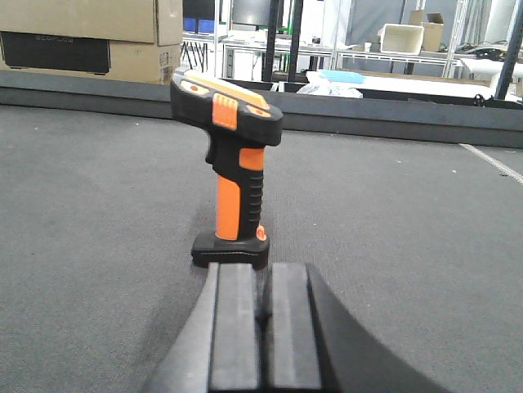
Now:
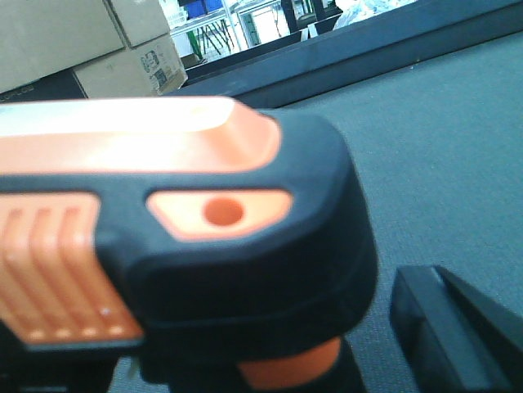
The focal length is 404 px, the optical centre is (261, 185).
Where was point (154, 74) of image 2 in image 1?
[163, 69]
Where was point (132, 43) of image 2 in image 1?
[159, 43]
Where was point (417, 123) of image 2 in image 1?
[320, 161]
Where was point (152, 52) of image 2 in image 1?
[167, 53]
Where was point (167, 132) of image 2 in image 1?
[248, 96]
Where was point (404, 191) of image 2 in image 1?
[298, 185]
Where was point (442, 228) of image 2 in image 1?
[308, 200]
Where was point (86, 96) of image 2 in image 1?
[109, 63]
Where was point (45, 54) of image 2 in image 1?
[95, 23]
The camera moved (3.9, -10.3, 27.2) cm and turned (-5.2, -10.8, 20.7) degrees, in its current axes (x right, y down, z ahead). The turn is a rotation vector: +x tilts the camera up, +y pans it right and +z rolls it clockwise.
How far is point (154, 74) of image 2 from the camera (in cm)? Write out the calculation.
In image 1: (163, 69)
Lens distortion: small
Without the rotation = (163, 69) rotated by (5.2, 10.8, -20.7) degrees = (197, 63)
Disparity in x = 197 - 154 = 43 px
Pixels from centre = 197 - 261 = -64 px
Depth = (focal length × move right - pixels from centre × move ahead) / disparity = (404 × 3.9 - (-64) × 27.2) / 43 = (1575.6 - (-1740.8)) / 43 = 3316.4 / 43 = 77.1 cm
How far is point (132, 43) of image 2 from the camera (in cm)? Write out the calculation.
In image 1: (159, 43)
Lens distortion: small
Without the rotation = (159, 43) rotated by (5.2, 10.8, -20.7) degrees = (184, 40)
Disparity in x = 184 - 132 = 52 px
Pixels from centre = 184 - 261 = -77 px
Depth = (focal length × move right - pixels from centre × move ahead) / disparity = (404 × 3.9 - (-77) × 27.2) / 52 = (1575.6 - (-2094.4)) / 52 = 3670 / 52 = 70.6 cm
